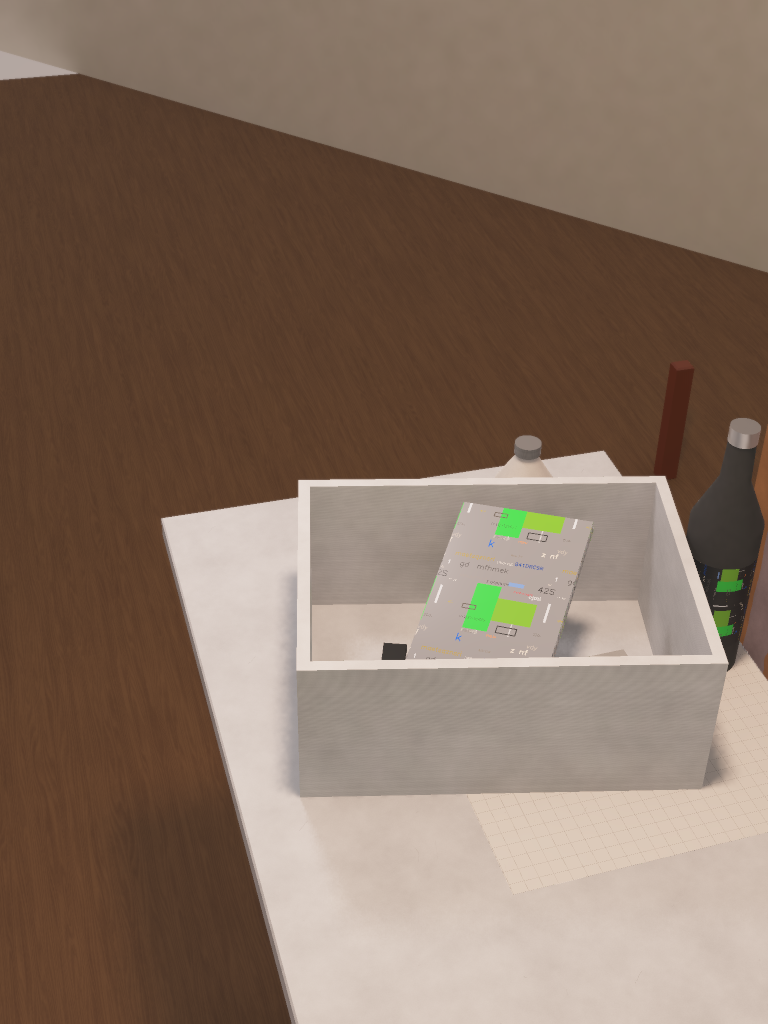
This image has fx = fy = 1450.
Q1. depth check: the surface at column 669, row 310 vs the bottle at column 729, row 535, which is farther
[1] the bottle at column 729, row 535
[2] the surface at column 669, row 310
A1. [2] the surface at column 669, row 310

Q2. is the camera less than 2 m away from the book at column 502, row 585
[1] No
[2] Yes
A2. [2] Yes

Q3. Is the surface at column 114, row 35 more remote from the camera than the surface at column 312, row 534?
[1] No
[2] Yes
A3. [2] Yes

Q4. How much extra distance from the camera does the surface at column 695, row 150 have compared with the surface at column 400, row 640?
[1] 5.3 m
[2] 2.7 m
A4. [2] 2.7 m

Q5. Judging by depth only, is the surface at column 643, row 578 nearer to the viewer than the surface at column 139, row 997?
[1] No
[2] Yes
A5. [2] Yes

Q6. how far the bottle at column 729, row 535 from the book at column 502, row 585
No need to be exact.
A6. 0.2 m

